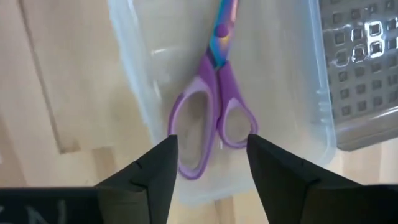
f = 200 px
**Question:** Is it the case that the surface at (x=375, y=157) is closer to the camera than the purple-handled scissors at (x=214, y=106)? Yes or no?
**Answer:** No.

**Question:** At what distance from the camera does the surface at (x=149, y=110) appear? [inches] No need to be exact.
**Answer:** Approx. 7 in.

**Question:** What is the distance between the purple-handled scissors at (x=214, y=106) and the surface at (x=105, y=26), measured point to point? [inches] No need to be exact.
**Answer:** Approx. 4 in.

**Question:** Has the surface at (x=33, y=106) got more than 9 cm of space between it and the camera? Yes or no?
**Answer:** Yes.

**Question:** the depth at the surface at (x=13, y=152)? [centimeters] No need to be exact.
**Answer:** Approx. 17 cm.

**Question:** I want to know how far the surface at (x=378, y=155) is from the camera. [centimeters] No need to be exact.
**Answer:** Approx. 21 cm.

